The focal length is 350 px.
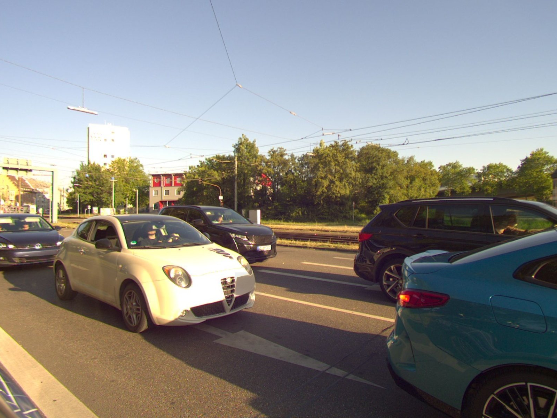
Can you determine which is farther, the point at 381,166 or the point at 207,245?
the point at 381,166

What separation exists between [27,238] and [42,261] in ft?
2.27

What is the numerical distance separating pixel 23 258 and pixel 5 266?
1.29ft

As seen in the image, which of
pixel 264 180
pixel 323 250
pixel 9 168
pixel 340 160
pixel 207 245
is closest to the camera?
pixel 207 245

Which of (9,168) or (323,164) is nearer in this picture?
(9,168)

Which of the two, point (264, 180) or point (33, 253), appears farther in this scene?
point (264, 180)

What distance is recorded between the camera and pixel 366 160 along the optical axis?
168 ft

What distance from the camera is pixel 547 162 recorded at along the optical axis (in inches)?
2789

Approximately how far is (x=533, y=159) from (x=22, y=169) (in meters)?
86.8

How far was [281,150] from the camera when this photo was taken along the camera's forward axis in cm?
5676

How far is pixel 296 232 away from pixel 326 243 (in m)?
10.0

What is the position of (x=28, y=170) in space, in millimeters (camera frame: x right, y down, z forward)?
(-26048, -3884, 36111)

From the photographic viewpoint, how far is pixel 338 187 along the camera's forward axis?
46.5 m

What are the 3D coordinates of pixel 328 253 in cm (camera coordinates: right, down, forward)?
(181, 158, 1268)

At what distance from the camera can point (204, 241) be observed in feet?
18.1

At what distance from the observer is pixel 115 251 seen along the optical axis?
15.3 feet

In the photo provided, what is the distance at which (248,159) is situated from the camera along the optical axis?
6227cm

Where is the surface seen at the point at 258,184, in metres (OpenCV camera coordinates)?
(-3.19, -3.93, 56.14)

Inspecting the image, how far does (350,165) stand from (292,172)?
46.6 ft

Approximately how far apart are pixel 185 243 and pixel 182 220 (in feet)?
3.43

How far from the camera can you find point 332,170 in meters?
46.8

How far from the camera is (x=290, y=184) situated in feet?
195

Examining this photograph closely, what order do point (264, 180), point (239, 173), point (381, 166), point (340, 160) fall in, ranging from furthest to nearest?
point (239, 173)
point (264, 180)
point (381, 166)
point (340, 160)
